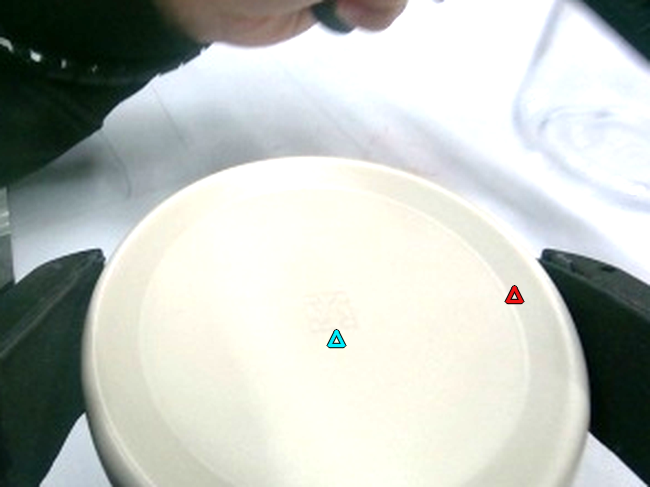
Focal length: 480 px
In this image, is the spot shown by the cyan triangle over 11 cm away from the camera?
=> No
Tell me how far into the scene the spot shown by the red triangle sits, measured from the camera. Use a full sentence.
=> From the lens, the spot shown by the red triangle is about 8.3 cm away.
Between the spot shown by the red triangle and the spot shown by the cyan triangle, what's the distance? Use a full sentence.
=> A string stretched from the spot shown by the red triangle to the spot shown by the cyan triangle would measure 3.1 cm.
